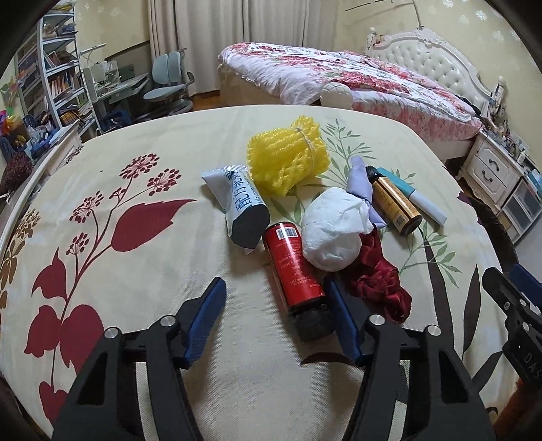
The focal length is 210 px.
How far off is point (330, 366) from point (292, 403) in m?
0.030

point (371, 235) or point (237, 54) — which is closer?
point (371, 235)

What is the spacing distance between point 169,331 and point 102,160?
325mm

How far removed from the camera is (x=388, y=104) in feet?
1.810

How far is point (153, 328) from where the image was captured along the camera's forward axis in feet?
0.214

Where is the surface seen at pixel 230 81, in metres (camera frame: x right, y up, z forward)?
(-0.341, 1.186, 1.354)

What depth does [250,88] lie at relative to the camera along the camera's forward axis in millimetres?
865

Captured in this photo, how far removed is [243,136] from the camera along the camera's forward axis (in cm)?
24.2

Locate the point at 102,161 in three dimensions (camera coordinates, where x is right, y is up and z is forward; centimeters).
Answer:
(-27.0, 10.6, 23.4)

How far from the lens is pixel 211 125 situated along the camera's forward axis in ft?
0.889

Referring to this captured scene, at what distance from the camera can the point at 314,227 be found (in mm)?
104

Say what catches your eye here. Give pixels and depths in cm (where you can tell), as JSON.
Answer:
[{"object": "grey-white tube", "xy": [237, 204], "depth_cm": 12.7}, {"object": "red bottle", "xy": [292, 267], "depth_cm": 10.9}, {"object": "teal-white tube", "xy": [417, 196], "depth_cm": 16.6}, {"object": "white paper ball", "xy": [330, 230], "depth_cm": 10.0}, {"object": "yellow foam net", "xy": [288, 159]}, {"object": "red satin cloth", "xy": [375, 284], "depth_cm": 10.5}]

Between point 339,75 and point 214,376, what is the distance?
0.780 metres

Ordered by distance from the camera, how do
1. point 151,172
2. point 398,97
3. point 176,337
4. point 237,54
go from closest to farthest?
point 176,337, point 151,172, point 398,97, point 237,54

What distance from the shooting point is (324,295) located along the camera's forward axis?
0.330 feet

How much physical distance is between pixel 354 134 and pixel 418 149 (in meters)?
0.120

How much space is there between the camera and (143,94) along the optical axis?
5.721ft

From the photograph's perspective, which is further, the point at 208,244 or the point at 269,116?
the point at 269,116
